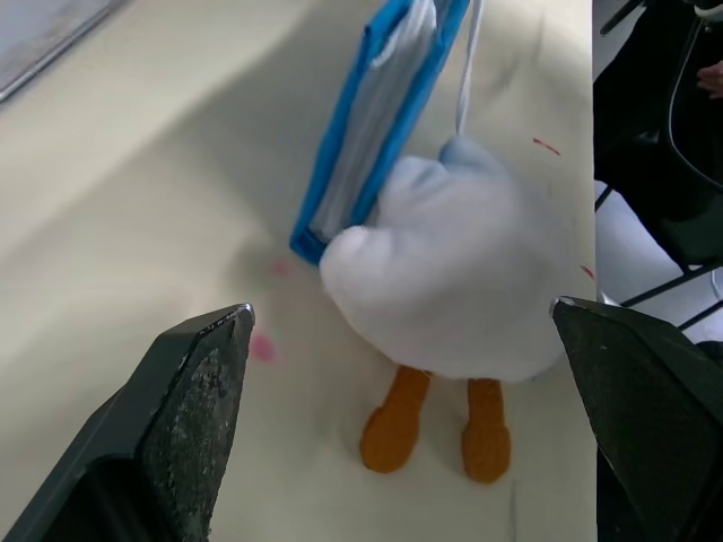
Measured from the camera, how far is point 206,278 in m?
0.144

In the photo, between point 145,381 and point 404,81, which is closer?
point 145,381

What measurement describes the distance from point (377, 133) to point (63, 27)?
0.142 metres

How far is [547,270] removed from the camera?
118 mm

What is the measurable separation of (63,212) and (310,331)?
0.087 meters

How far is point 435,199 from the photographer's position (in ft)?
0.389

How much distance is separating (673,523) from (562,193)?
21.9 cm

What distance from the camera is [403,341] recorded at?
0.402 ft

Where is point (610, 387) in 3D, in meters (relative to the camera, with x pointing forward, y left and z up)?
(0.080, -0.045, -0.021)

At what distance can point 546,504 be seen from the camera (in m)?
0.145

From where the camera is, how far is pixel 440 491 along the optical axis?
0.444ft

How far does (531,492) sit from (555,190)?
17.1cm

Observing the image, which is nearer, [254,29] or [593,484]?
[593,484]

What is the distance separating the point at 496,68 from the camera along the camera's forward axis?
32.2 centimetres

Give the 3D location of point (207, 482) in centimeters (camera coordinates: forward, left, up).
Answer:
(7.3, 2.6, -3.5)

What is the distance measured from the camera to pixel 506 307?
117 millimetres

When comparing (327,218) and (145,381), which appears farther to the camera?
(327,218)

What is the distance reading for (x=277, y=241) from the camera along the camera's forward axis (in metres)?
0.162

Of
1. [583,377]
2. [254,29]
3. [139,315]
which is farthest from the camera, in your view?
[254,29]

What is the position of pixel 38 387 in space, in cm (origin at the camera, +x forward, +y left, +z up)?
(11.1, 8.3, -3.0)

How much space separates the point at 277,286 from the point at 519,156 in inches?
7.05

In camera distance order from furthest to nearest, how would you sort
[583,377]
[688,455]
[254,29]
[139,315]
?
[254,29] > [139,315] > [583,377] > [688,455]
